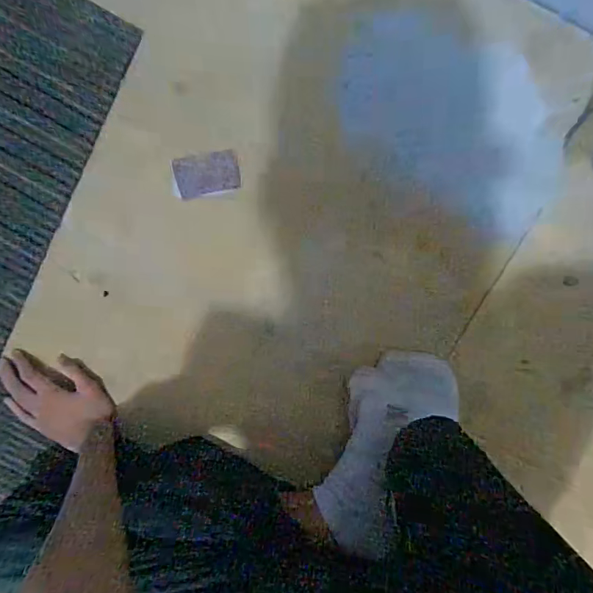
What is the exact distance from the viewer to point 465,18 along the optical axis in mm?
483

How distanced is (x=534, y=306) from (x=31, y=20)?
0.638 m

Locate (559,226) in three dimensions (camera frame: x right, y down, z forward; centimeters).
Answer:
(30.9, -8.1, 51.4)

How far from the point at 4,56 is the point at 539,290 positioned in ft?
2.063

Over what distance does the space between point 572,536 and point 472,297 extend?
1.069ft

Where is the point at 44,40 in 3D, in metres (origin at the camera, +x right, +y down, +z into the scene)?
(-0.260, -0.263, 0.435)

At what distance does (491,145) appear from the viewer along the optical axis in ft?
1.703

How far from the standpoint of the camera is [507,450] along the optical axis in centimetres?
54.9

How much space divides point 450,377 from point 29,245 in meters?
0.547

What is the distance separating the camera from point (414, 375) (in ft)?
1.771

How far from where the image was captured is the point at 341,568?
0.457 meters

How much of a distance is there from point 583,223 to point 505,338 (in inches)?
6.29

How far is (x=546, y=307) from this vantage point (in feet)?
1.772

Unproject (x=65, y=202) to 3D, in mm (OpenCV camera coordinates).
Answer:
(-300, -121, 542)

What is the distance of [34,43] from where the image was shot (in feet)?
1.387

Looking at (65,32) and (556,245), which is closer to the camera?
(65,32)

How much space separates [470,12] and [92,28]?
422 mm

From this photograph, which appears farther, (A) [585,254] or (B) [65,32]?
(A) [585,254]

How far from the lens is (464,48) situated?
495 mm

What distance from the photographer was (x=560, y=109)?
492 mm
